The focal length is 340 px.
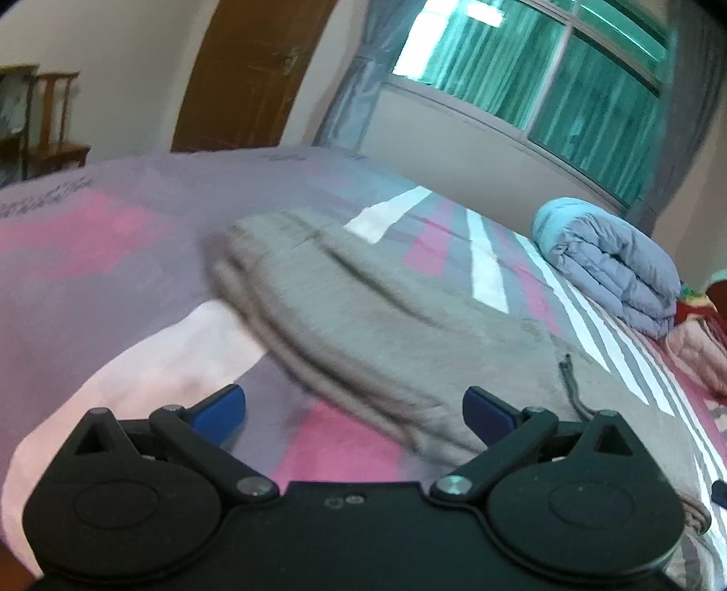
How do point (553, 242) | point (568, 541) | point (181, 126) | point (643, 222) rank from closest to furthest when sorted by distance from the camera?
point (568, 541) < point (553, 242) < point (643, 222) < point (181, 126)

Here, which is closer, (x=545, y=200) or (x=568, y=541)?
(x=568, y=541)

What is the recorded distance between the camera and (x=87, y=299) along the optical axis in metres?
0.164

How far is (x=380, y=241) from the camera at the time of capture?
458 mm

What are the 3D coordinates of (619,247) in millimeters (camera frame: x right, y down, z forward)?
(764, -186, 769)

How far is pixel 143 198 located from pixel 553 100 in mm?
2096

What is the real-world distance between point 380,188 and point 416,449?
73.2 cm

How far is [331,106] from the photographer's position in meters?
1.482

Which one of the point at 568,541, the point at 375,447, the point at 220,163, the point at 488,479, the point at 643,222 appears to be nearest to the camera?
the point at 568,541

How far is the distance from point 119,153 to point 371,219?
1950 millimetres

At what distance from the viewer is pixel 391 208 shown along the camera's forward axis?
2.142ft

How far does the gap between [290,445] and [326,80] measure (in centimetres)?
189.1

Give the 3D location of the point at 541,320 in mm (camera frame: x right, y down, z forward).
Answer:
(264, 13, 443)

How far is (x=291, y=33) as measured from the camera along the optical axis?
4.578 feet

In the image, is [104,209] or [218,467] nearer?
[218,467]

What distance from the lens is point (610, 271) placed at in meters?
0.797

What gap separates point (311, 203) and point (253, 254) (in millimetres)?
286

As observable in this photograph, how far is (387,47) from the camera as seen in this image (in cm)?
129.6

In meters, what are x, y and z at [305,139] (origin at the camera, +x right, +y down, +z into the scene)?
(-0.296, -0.936, 1.673)

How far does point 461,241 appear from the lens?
632 mm

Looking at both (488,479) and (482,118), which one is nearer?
(488,479)

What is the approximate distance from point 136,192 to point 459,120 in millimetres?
1636

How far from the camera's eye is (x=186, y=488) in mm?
54
